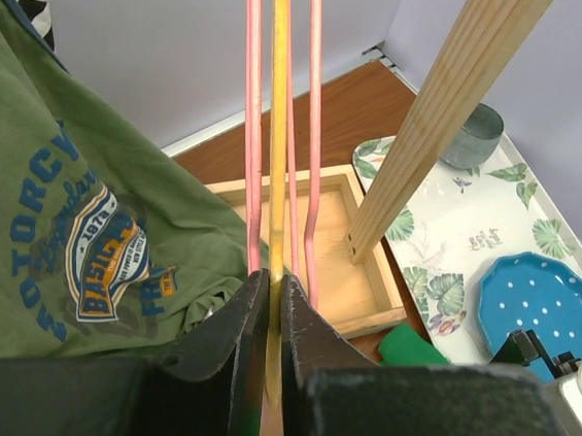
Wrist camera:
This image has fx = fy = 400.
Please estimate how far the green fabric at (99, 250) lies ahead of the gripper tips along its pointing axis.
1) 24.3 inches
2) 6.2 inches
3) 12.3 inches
2) 6.2 inches
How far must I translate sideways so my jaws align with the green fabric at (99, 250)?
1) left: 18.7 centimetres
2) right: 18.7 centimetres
1) left: 18.7 centimetres
